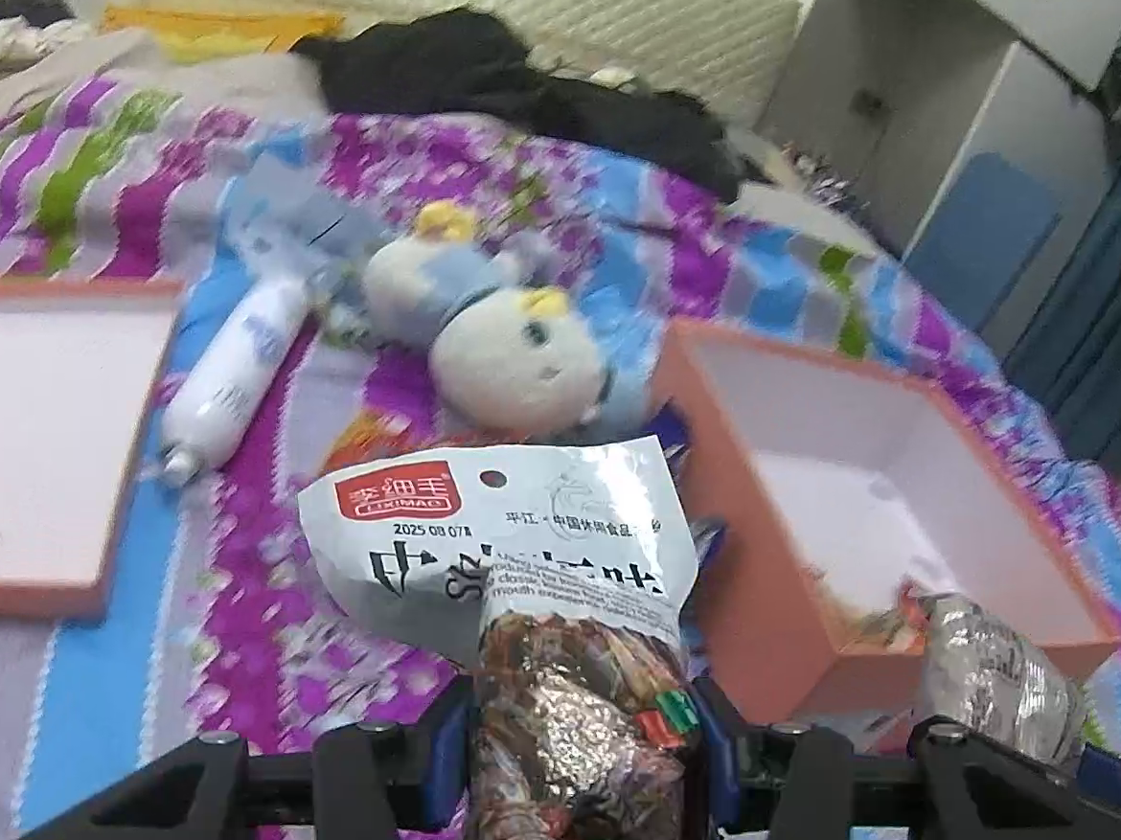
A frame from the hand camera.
[request] Find the true width of the plush toy. Report lengths in cm. Digits only.
[reply] 10.5
[request] How far does the orange-rimmed box located at (844, 476) lie from the point of view of this shot, in cm? Digits only.
[reply] 70.7
